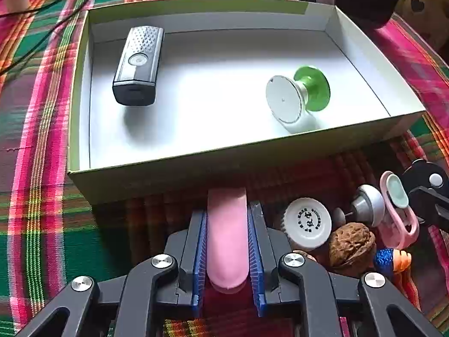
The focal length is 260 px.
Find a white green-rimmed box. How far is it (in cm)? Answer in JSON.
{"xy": [210, 124], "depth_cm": 16.5}
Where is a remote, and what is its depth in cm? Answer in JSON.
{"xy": [136, 71], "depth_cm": 15.1}
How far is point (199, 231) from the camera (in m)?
0.096
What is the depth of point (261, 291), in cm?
6.9
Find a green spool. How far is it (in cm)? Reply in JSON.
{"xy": [315, 81], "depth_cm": 16.2}
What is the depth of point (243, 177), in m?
0.147
